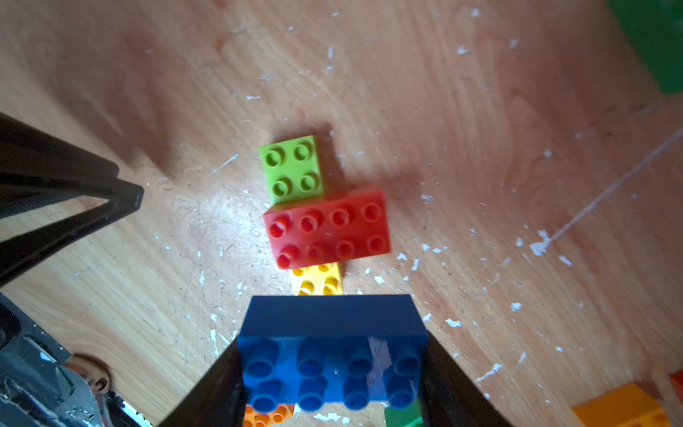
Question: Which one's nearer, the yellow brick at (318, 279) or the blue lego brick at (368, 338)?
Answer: The blue lego brick, by the look of it.

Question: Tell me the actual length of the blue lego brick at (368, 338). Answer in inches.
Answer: Probably 2.3 inches.

